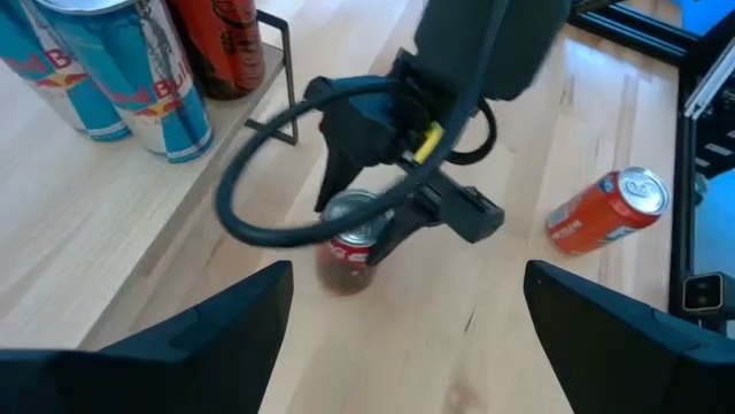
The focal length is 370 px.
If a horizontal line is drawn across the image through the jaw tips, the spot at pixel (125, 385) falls below it.
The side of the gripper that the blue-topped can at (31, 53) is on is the left.
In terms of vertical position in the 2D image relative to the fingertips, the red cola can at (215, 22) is further up.
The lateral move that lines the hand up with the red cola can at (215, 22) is 10.9 cm left.
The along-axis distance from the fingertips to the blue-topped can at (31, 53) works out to 12.1 cm.
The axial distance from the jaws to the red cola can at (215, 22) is 16.1 cm.
